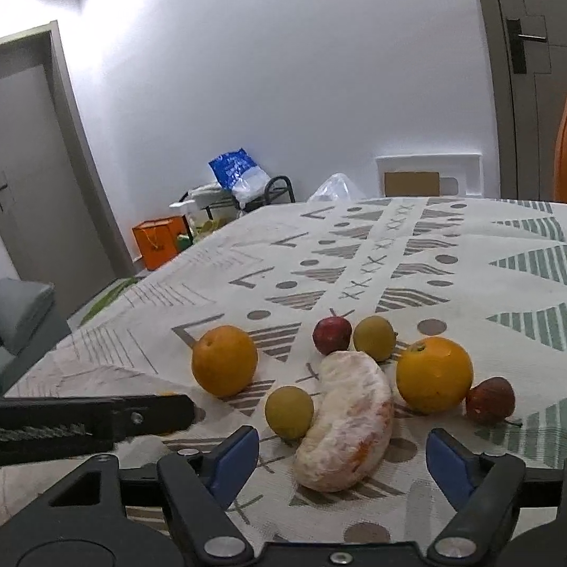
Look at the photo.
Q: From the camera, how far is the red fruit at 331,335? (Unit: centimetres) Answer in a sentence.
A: The image puts the red fruit at 331,335 at a depth of 24cm.
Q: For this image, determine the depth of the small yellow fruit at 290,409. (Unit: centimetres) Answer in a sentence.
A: The range from the camera to the small yellow fruit at 290,409 is 19cm.
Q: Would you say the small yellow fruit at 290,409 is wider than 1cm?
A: Yes
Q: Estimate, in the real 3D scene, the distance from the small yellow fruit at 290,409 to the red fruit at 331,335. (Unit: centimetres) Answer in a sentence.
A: The distance separating the small yellow fruit at 290,409 and the red fruit at 331,335 is roughly 6cm.
